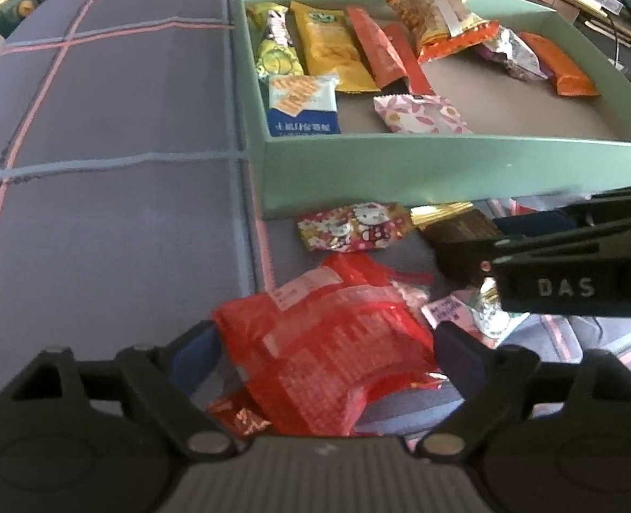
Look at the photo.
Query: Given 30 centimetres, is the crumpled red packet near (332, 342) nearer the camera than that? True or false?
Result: True.
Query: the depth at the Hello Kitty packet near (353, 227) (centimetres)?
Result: The Hello Kitty packet near (353, 227) sits about 19.7 centimetres away.
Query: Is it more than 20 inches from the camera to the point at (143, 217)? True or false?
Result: False.
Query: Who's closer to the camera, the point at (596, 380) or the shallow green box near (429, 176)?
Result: The point at (596, 380), by the look of it.
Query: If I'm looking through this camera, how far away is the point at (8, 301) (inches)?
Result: 6.3 inches or so.
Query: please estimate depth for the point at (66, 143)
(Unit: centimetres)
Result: Roughly 21.6 centimetres.
